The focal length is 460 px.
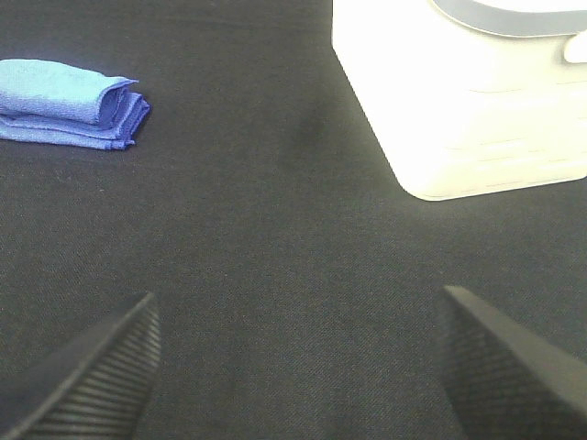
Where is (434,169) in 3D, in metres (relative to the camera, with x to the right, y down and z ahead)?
(0.125, -0.031, 0.410)

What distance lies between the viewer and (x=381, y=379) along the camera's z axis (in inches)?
13.56

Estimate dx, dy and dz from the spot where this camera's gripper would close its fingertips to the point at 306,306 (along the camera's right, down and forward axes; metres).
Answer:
(0.011, 0.053, 0.258)

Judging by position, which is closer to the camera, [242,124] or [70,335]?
[70,335]

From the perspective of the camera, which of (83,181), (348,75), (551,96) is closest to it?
(551,96)

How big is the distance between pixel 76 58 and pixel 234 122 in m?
0.227

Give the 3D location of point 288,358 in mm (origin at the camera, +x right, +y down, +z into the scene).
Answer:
(-4, 118, 352)

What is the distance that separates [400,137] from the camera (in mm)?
431

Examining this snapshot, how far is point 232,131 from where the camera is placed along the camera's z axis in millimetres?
503

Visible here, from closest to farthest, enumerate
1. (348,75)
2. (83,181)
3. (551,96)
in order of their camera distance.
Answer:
1. (551,96)
2. (83,181)
3. (348,75)

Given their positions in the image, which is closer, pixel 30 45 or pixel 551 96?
pixel 551 96

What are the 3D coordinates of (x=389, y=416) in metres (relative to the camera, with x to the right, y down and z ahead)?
(0.068, 0.151, 0.329)

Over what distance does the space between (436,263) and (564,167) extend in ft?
0.527

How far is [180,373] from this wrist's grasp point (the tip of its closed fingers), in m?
0.255

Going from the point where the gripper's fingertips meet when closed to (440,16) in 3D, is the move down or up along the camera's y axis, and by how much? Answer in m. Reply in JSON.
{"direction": "up", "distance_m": 0.161}

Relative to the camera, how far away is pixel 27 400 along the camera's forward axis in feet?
0.235

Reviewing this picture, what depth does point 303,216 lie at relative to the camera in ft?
1.427

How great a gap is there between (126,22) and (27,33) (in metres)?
0.122

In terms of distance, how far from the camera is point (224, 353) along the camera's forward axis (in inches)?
13.88

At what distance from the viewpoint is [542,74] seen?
0.332 m

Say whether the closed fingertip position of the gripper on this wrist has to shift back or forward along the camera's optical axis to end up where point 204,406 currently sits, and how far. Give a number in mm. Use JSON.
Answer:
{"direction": "forward", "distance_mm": 208}

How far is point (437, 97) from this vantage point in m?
0.356

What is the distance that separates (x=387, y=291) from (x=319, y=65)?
31.8 centimetres

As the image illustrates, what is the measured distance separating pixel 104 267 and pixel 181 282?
68mm

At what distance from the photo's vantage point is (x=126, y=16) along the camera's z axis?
0.630m

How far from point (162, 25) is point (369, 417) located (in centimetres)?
54.1

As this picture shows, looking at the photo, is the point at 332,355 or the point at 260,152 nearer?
the point at 332,355
